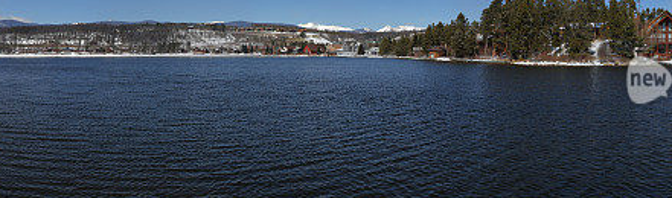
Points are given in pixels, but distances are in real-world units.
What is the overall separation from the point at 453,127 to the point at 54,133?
69.8ft

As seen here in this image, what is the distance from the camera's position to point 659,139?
24817mm

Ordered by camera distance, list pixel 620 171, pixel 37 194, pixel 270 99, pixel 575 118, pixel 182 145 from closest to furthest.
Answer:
1. pixel 37 194
2. pixel 620 171
3. pixel 182 145
4. pixel 575 118
5. pixel 270 99

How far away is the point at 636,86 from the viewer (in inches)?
2334

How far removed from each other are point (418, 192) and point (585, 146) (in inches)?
452

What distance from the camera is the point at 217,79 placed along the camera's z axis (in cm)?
7417

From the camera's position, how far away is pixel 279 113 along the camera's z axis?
3471cm

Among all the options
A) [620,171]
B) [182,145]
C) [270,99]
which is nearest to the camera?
[620,171]

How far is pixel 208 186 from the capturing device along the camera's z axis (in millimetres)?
16607

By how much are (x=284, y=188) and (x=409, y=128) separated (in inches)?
521

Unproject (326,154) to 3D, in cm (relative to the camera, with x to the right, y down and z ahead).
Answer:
(-35, 232, 2150)

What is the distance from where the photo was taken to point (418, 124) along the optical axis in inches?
1180

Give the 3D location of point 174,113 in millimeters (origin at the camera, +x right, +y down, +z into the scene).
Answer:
(-10683, 938, 34319)

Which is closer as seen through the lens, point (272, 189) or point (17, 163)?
point (272, 189)

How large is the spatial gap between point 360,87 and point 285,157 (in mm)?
38500

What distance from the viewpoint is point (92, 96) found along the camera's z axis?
1840 inches

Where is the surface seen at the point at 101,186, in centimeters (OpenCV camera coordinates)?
(-750, 280, 1674)

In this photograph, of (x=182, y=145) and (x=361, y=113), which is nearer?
(x=182, y=145)

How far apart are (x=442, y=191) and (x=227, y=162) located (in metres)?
8.55

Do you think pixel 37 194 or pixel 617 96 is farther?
pixel 617 96

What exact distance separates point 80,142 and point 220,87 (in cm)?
3462

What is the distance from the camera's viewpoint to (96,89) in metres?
55.8

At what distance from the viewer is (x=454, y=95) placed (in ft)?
158
